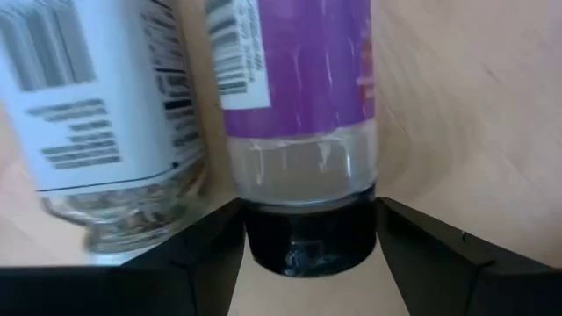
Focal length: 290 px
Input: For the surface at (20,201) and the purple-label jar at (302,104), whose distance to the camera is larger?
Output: the surface at (20,201)
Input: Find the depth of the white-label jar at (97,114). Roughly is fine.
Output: about 72 mm
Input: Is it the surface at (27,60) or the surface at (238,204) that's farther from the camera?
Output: the surface at (238,204)
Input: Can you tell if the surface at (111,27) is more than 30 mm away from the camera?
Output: yes
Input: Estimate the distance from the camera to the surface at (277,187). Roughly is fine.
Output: about 78 mm
